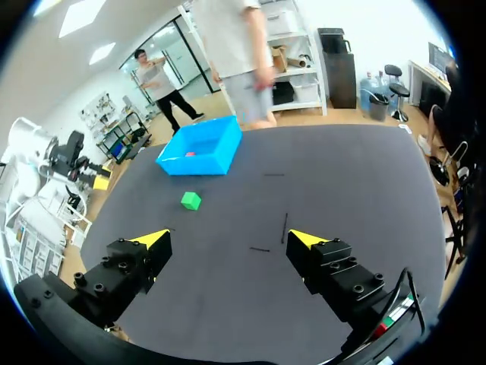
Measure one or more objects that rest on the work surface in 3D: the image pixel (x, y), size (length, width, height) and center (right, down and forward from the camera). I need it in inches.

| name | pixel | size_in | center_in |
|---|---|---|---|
| green cube | [190, 201] | [1.3, 1.3, 1.1] | [-4.6, 1.8, 14.2] |

